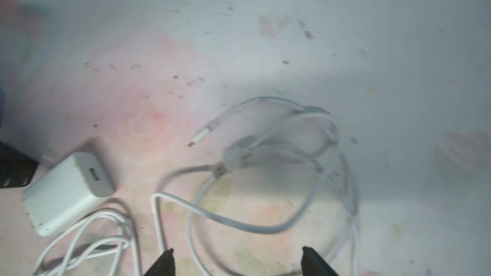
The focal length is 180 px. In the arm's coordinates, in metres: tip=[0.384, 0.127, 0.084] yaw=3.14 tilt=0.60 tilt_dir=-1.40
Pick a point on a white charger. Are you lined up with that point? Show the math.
White charger: at (75, 187)
Where the gripper would land if lowered vertically: (244, 222)
Offset right in the image ≈ -0.149 m
Offset up in the image ≈ 0.029 m
Image right, in the arm's axes = (cos(yaw), sin(yaw)) = (cos(3.14), sin(3.14)) = (-1.000, 0.002)
Image up, in the arm's axes = (-sin(yaw), cos(yaw)) = (-0.002, -1.000)
Move = offset right × image right + offset up × image up = -0.149 × (-1.000, 0.002) + 0.029 × (-0.002, -1.000) = (0.149, -0.029) m
Target = tip + move = (0.384, 0.127) + (0.149, -0.029) = (0.533, 0.098) m
Distance to move = √(0.149² + (-0.029)²) = 0.152 m
Lined up (within 0.02 m)? 0.152 ≥ 0.02, so no
